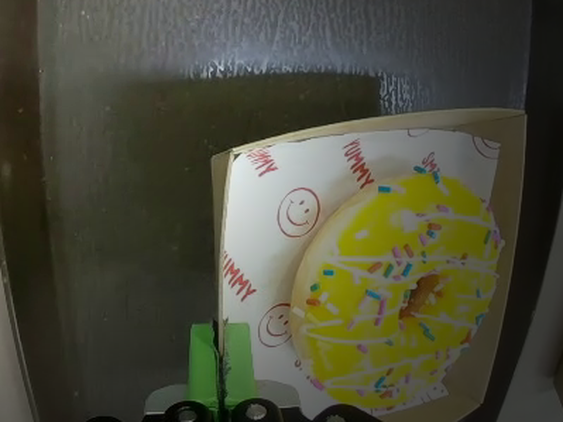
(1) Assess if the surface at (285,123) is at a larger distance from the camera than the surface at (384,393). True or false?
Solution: True
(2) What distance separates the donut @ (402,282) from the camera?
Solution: 0.179 metres
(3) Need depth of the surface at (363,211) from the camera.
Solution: 0.168 metres
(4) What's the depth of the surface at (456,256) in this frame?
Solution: 0.186 metres
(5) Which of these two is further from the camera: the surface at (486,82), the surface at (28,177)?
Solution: The surface at (486,82)
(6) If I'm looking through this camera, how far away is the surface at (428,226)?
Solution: 0.178 metres
